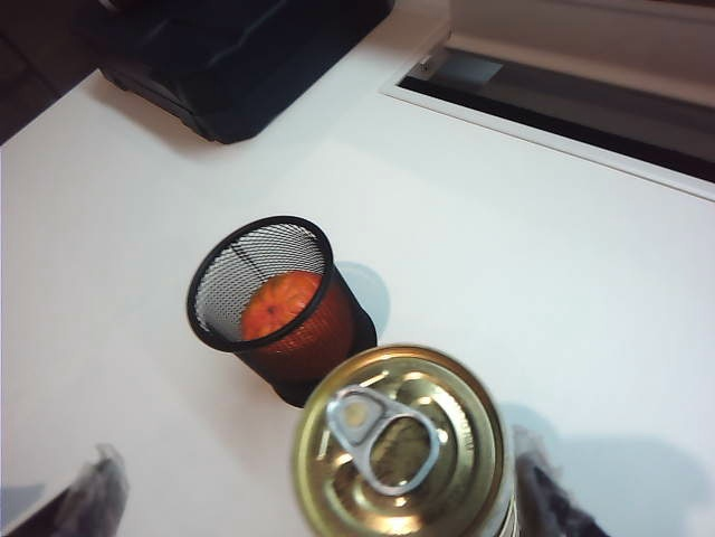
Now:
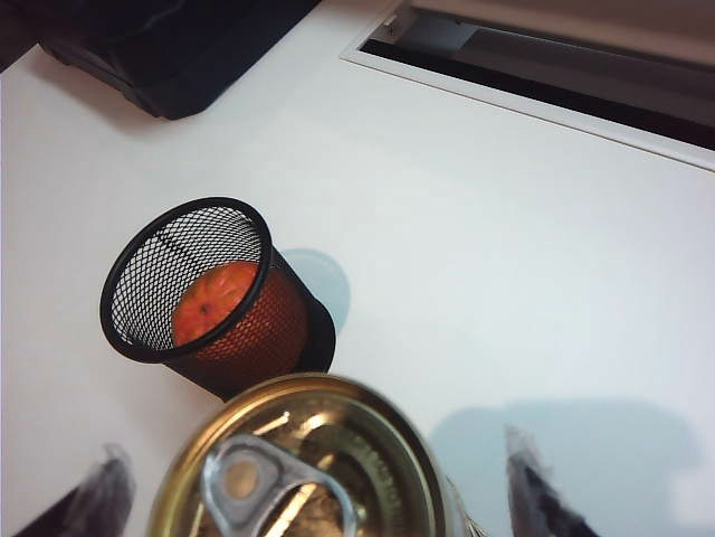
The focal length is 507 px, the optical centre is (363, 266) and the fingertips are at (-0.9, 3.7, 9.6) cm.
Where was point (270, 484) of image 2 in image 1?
[377, 417]
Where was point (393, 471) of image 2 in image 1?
[465, 409]
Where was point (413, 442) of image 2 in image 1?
[479, 391]
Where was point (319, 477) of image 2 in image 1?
[412, 412]
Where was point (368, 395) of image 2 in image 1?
[445, 359]
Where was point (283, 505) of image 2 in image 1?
[386, 431]
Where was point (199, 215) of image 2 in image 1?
[268, 230]
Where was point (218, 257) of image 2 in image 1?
[279, 267]
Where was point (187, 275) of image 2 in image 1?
[252, 282]
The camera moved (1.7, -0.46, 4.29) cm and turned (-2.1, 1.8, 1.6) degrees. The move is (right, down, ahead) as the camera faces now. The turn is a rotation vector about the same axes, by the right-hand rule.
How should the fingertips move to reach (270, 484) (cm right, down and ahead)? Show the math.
In image 1: (377, 417)
Lens distortion: small
With the camera's turn undone = (377, 417) rotated by (2.1, -1.8, -1.6) degrees = (365, 397)
Disparity in x = 365 - 270 = 95 px
Pixels from centre = 365 - 363 = 2 px
Depth = (focal length · move right - pixels from centre · move ahead) / disparity = (507 · 1.7 - 2 · 4.29) / 95 = (861.9 - 8.58) / 95 = 853.32 / 95 = 9.0 cm
Right of the camera = (x - centre x) · depth / focal length = (270 - 363) · 9.0 / 507 = -1.7 cm
Down from the camera = (y - centre y) · depth / focal length = (484 - 266) · 9.0 / 507 = 3.9 cm
Offset = (right, down, depth) - fingertips = (-1.7, 3.9, 9.0) - (-0.9, 3.7, 9.6) = (-0.8, 0.2, -0.6) cm
Is that point where the fingertips would close? yes
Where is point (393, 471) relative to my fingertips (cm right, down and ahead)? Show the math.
In image 1: (465, 409)
Lens distortion: small
With the camera's turn undone = (465, 409) rotated by (2.1, -1.8, -1.6) degrees = (451, 386)
Disparity in y = 386 - 471 = -85 px
Pixels from centre = 386 - 266 = 120 px
Depth = (focal length · move down - pixels from centre · move ahead) / disparity = (507 · (-0.46) - 120 · 4.29) / (-85) = (-233.22 - 514.8) / (-85) = -748.02 / (-85) = 8.8 cm
Right of the camera = (x - centre x) · depth / focal length = (393 - 363) · 8.8 / 507 = 0.5 cm
Down from the camera = (y - centre y) · depth / focal length = (471 - 266) · 8.8 / 507 = 3.6 cm
Offset = (right, down, depth) - fingertips = (0.5, 3.6, 8.8) - (-0.9, 3.7, 9.6) = (1.4, -0.1, -0.8) cm
Is that point where the fingertips would close? yes
